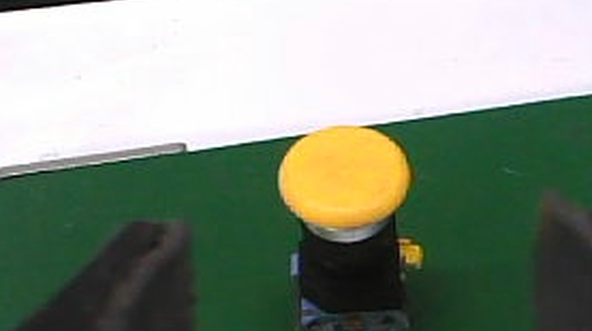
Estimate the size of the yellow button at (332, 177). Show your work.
Real span ≈ 3.8 cm
Edges: (278, 177), (409, 177)
Span in the image = 409 - 278 = 131 px
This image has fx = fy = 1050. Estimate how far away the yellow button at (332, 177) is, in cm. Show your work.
Depth = focal length × real span / span in the image = 1050 × 3.8 / 131 = 30.5 cm
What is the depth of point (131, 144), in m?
0.51
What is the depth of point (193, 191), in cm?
40.0
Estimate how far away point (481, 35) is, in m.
0.56
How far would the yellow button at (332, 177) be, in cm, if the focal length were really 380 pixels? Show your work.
Depth = focal length × real span / span in the image = 380 × 3.8 / 131 = 11.0 cm
